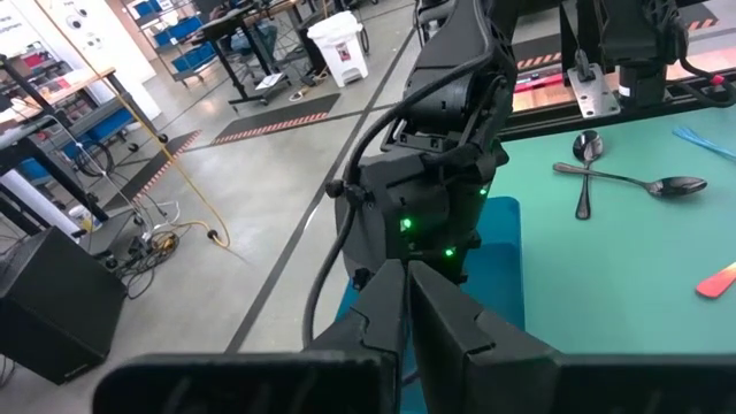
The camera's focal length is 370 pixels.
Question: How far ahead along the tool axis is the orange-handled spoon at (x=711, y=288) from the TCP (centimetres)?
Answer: 19.9 cm

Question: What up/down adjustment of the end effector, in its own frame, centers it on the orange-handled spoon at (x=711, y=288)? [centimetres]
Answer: 12.8 cm down

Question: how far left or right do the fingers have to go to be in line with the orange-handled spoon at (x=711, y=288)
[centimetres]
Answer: 30.2 cm right

